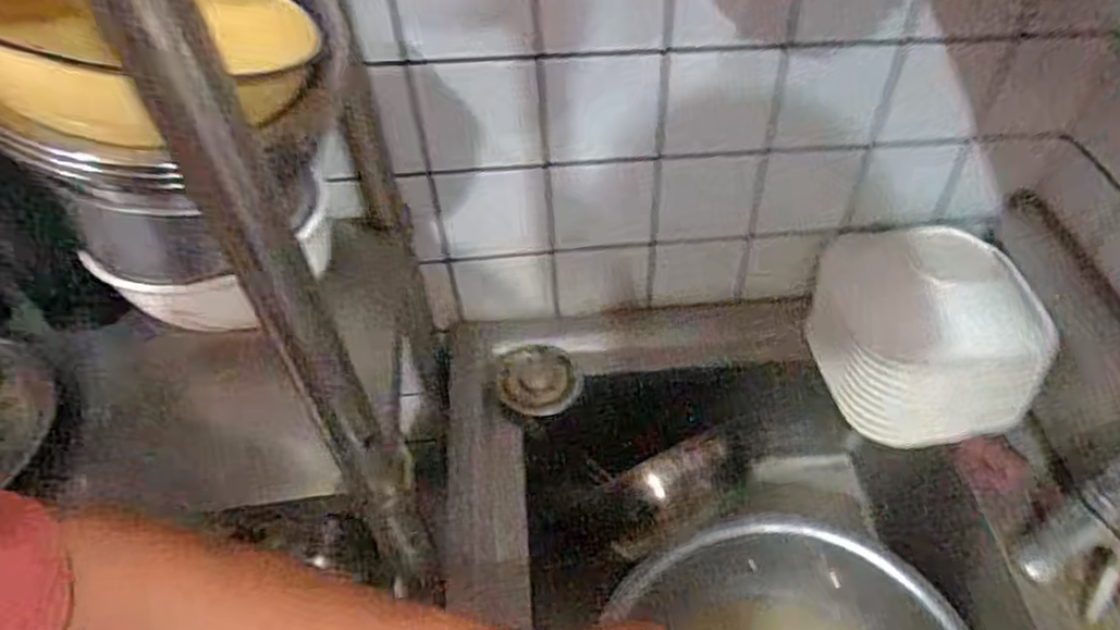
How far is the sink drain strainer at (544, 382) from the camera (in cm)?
73.9
